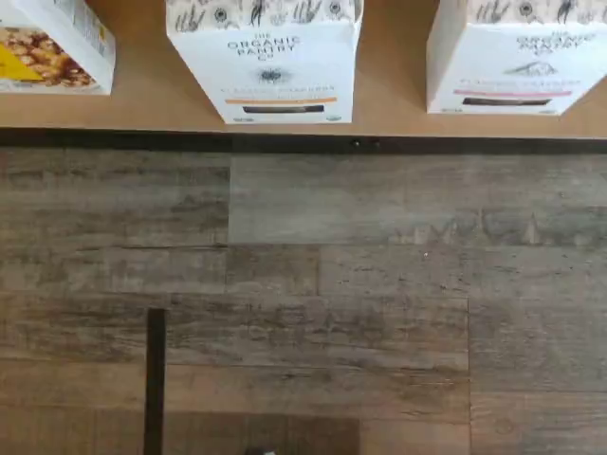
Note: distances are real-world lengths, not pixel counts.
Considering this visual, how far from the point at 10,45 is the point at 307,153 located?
28.4cm

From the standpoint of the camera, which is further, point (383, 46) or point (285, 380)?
point (285, 380)

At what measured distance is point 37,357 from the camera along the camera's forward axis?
1.965 ft

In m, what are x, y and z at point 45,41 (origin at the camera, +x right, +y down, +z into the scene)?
(-0.203, -0.150, 0.439)

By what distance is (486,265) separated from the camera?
580 mm

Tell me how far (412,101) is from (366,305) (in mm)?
206

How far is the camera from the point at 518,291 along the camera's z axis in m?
0.575

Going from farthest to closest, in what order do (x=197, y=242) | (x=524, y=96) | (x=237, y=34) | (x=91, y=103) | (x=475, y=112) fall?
(x=197, y=242) > (x=91, y=103) > (x=475, y=112) > (x=524, y=96) > (x=237, y=34)

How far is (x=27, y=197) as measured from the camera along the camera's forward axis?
2.040ft

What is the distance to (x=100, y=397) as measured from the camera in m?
0.590

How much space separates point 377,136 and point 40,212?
1.208ft

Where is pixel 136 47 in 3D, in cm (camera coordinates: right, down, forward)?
(-16.9, -18.4, 55.6)

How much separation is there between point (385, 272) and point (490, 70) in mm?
235

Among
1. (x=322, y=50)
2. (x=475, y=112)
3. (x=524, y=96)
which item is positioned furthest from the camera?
(x=475, y=112)

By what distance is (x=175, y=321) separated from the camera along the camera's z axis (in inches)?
23.38

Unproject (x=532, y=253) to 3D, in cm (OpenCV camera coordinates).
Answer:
(22.3, 1.6, 57.9)

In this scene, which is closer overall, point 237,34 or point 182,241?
point 237,34

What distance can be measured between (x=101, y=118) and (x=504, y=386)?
46.8 centimetres

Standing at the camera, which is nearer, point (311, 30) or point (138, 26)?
point (311, 30)

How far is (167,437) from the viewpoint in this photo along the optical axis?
0.581 metres

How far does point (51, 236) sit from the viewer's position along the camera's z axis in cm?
61.4

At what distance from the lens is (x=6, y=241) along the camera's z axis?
0.617 m

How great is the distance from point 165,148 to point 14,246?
19.2 cm
